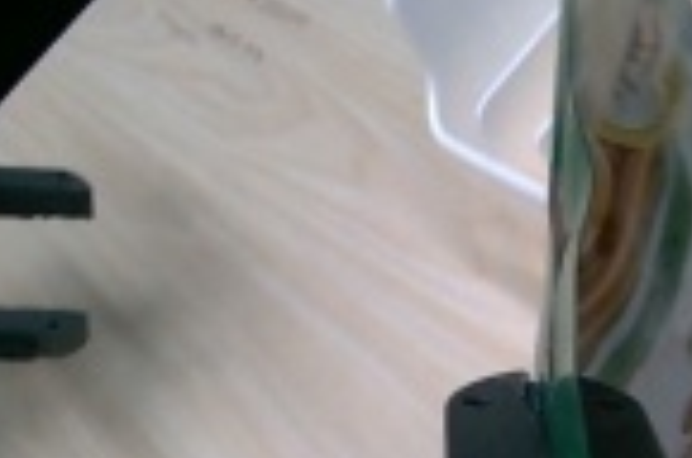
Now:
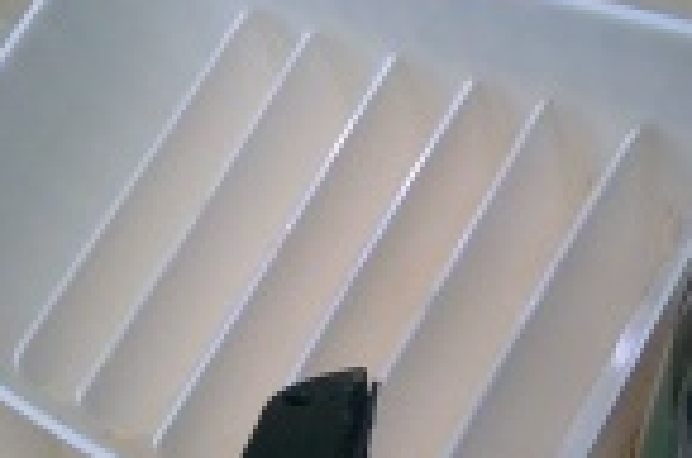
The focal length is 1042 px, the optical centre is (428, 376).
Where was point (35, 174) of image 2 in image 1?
out of view
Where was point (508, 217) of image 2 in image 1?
out of view
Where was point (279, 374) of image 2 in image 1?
out of view
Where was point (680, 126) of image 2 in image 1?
out of view
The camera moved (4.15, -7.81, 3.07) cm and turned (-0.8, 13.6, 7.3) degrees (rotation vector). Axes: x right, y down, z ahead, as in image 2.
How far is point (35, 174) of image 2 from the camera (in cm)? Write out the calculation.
Same point in image 1: out of view, so can't triangulate
Depth by eye ~ 30.0 cm
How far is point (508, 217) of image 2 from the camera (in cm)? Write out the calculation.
Same point in image 1: out of view, so can't triangulate
Depth by eye ~ 26.8 cm
